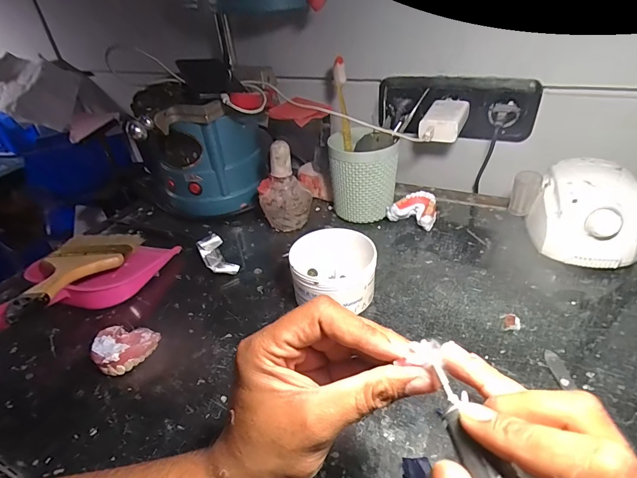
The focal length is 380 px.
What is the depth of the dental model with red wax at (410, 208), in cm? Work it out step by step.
Opposite edges: (386, 213), (437, 213)
True size ≈ 7.2 cm
Size in pixels = 437 − 386 = 51 px
Depth = focal length × true size / size in pixels = 380 × 7.2 / 51 = 53.6 cm
